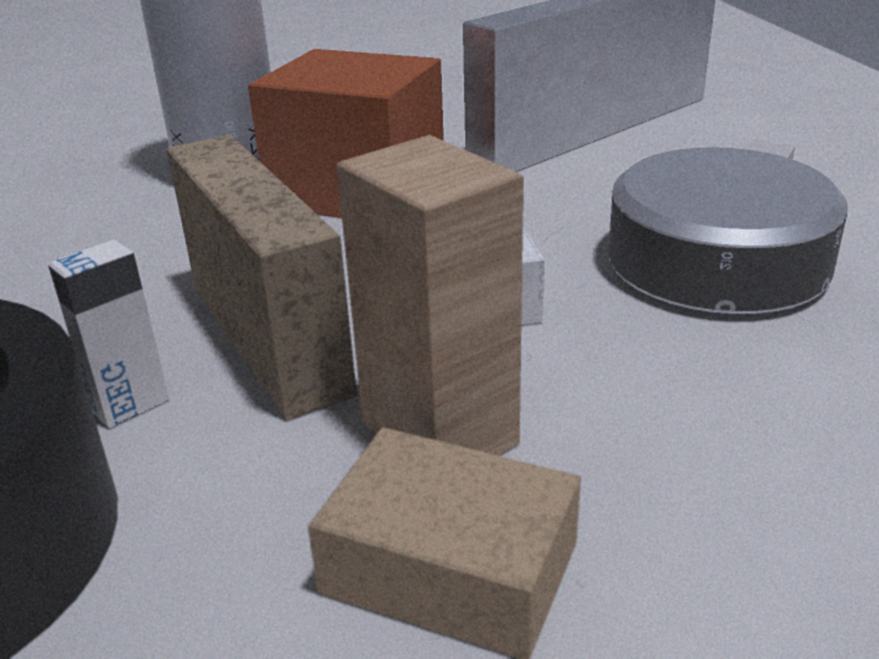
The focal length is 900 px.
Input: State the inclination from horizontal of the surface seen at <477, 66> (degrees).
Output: roughly 90 deg
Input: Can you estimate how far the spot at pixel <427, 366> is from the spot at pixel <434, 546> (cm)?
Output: roughly 4.9 centimeters
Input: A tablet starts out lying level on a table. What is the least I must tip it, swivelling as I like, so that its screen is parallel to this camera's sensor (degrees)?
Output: roughly 58 deg
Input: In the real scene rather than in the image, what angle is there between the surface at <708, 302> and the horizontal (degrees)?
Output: roughly 90 deg
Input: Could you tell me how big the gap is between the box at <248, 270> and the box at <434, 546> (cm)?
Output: roughly 4.6 centimeters
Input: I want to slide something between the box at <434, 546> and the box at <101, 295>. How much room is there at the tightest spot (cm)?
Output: roughly 8.7 centimeters
